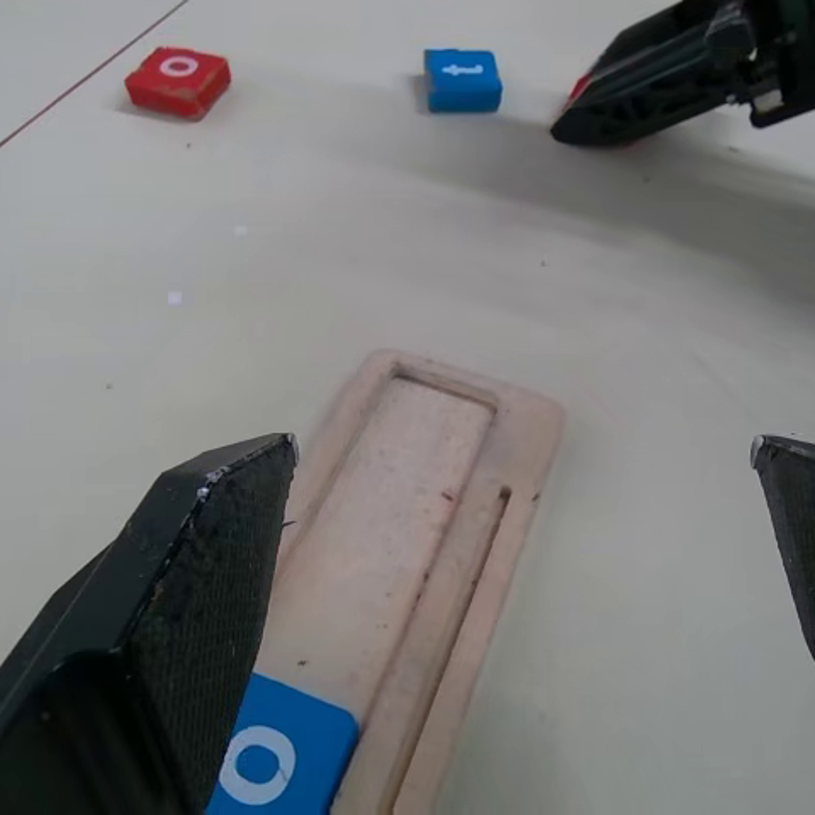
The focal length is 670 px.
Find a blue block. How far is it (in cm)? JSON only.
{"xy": [462, 77], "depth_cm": 26.5}
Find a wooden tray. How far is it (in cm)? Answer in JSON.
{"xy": [421, 474], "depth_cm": 17.5}
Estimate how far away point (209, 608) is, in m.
0.07
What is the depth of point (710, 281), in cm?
22.6
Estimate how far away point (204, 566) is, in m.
0.07
